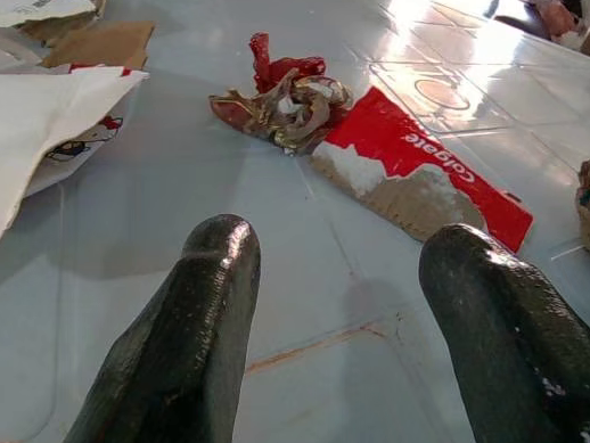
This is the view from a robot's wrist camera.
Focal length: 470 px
1. Is point (293, 70) in front of point (96, 259), as seen from the camera? Return JSON.
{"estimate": false}
2. Give me the range from the camera to point (284, 402). [cm] Round it. Return JSON.
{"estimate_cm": 14}
3. Is point (412, 357) set back farther from the camera than point (586, 213)? Return JSON.
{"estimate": false}
4. Of point (353, 60) and point (223, 185), which lies nearer to the camera? Return JSON.
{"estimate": "point (223, 185)"}
5. What's the spatial distance between point (96, 259) and point (223, 185) (cm)? Round it. Return JSON.
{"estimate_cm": 7}
